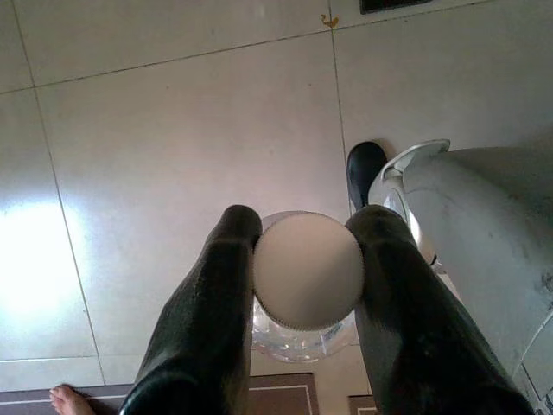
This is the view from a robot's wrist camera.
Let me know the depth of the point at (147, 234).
approximately 703 mm
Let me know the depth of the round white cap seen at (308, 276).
approximately 80 mm
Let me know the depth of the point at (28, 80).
approximately 680 mm
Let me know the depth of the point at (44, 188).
approximately 714 mm
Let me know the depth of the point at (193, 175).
approximately 665 mm
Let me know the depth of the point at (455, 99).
approximately 586 mm
